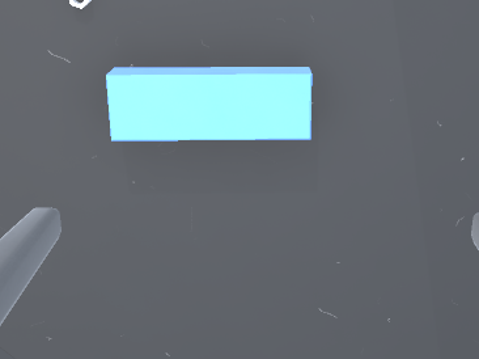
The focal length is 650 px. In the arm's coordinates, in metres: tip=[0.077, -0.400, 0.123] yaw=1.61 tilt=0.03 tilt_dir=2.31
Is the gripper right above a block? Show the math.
Block: pixel (210, 104)
Where the gripper would land: (259, 59)
Gap right in the image ~ -0.025 m
Gap up in the image ~ -0.019 m
Image right, in the arm's axes = (cos(yaw), sin(yaw)) = (cos(1.61), sin(1.61)) = (-0.039, 0.999)
Image up, in the arm's axes = (-sin(yaw), cos(yaw)) = (-0.999, -0.039)
Move = gap right * image right + gap up * image up = -0.025 * (-0.039, 0.999) + (-0.019) * (-0.999, -0.039) = (0.020, -0.024) m
Goal = tip + move = (0.077, -0.400) + (0.020, -0.024) = (0.097, -0.424) m
Length of the move = sqrt(0.020**2 + (-0.024)**2) = 0.031 m
Lined up (within 0.02 m)? 0.031 >= 0.02, so no
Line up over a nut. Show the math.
Nut: pixel (73, 0)
Where the gripper would land: (259, 59)
Gap right in the image ~ -0.094 m
Gap up in the image ~ 0.029 m
Image right, in the arm's axes = (cos(yaw), sin(yaw)) = (cos(1.61), sin(1.61)) = (-0.039, 0.999)
Image up, in the arm's axes = (-sin(yaw), cos(yaw)) = (-0.999, -0.039)
Move = gap right * image right + gap up * image up = -0.094 * (-0.039, 0.999) + 0.029 * (-0.999, -0.039) = (-0.025, -0.095) m
Goal = tip + move = (0.077, -0.400) + (-0.025, -0.095) = (0.052, -0.495) m
Length of the move = sqrt((-0.025)**2 + (-0.095)**2) = 0.098 m
Already lined up (within 0.02 m)? 0.098 >= 0.02, so no
